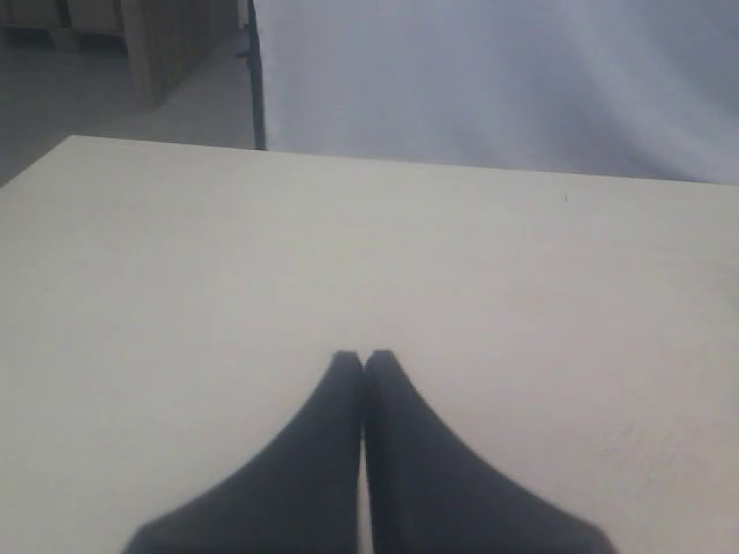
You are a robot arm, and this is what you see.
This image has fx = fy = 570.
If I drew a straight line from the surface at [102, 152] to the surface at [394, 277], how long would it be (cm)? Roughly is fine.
37 cm
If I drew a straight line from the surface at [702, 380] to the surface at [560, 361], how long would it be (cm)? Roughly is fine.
9 cm
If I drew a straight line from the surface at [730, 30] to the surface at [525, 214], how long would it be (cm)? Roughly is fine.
53 cm
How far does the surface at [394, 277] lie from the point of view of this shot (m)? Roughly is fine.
0.46 m
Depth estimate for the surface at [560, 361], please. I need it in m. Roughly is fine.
0.39 m
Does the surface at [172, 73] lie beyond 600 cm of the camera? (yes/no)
No
